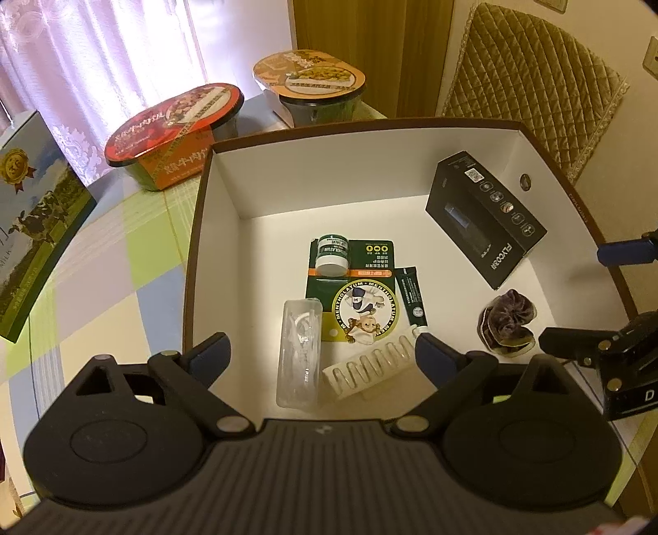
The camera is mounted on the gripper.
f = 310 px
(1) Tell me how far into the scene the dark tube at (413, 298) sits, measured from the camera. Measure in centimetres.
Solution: ~29.2 cm
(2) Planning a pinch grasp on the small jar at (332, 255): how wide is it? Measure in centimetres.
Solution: ~3.1 cm
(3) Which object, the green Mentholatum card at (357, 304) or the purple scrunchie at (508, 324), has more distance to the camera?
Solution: the green Mentholatum card
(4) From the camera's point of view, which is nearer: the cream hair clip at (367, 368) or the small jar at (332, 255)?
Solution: the cream hair clip
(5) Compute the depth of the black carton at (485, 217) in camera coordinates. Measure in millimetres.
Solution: ~259 mm
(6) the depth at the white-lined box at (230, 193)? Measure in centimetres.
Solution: ~31.8 cm
